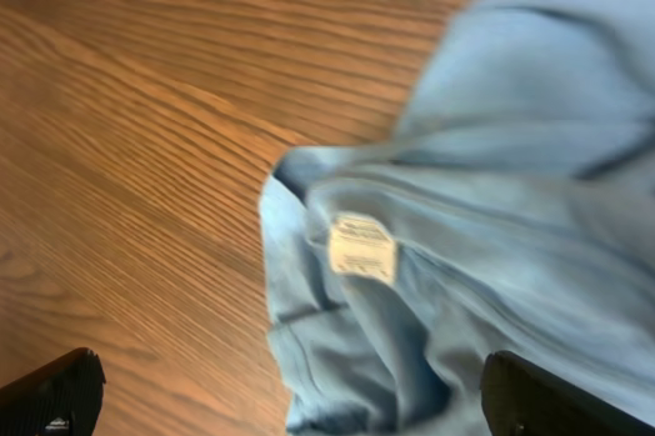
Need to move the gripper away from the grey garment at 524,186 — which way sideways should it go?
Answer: left
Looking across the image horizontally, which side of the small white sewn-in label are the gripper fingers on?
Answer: left
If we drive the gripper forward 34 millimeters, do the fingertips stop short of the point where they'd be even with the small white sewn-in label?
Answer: yep
